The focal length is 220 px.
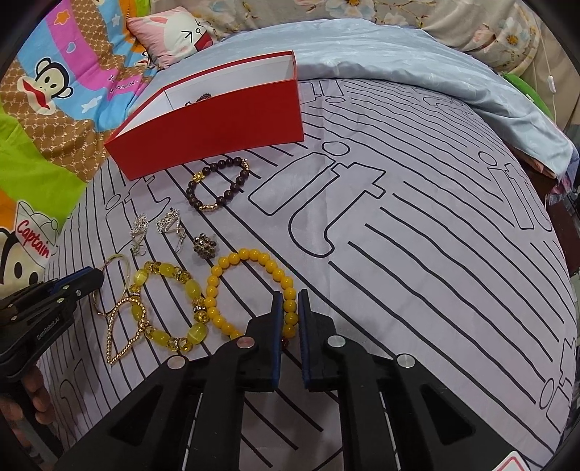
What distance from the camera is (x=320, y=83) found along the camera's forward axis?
0.289 meters

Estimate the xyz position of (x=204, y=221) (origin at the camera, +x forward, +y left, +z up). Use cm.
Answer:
(17.0, 6.9, 1.7)

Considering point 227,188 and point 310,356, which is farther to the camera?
point 227,188

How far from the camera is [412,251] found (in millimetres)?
130

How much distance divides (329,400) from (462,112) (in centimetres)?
39.6

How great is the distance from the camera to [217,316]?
0.413ft

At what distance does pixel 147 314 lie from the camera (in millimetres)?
135

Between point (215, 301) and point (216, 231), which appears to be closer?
point (215, 301)

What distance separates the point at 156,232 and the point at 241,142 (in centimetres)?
11.8

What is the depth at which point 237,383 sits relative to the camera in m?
0.055

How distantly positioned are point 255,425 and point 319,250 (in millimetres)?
114

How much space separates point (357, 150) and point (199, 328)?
190 millimetres

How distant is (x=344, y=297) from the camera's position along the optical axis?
0.124m

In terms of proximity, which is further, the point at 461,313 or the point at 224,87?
the point at 224,87

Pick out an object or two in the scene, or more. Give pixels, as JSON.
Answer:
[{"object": "yellow bead bracelet", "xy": [250, 293]}]

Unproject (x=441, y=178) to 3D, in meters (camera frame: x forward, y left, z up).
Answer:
(0.156, -0.129, 0.056)

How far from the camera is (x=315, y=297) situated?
0.127m

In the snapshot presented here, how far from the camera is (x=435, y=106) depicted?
0.744 ft
